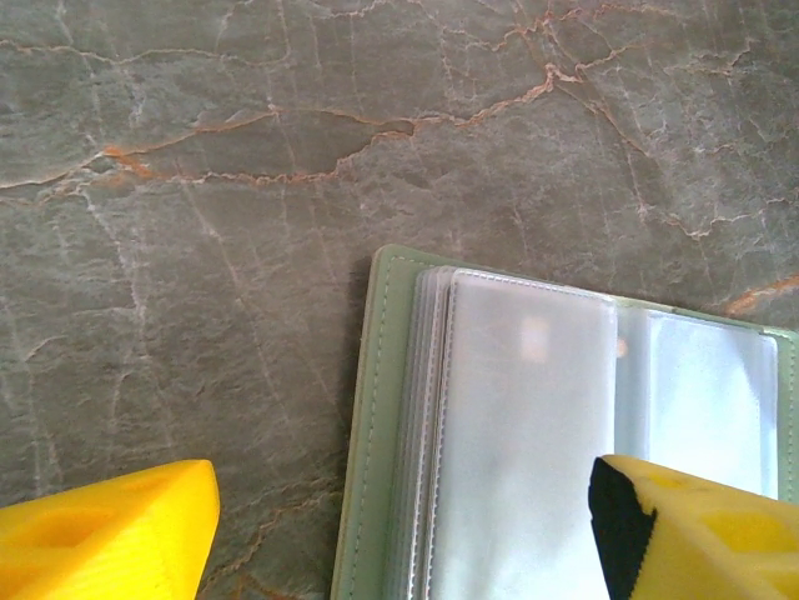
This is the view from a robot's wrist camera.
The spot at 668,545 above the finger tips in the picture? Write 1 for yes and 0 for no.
0.
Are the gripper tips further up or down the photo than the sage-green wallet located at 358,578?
Up.
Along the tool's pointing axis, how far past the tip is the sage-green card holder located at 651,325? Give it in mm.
58 millimetres.
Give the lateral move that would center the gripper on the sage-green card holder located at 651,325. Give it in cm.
Right by 7.3 centimetres.
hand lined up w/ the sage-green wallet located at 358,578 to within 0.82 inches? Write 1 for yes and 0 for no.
0
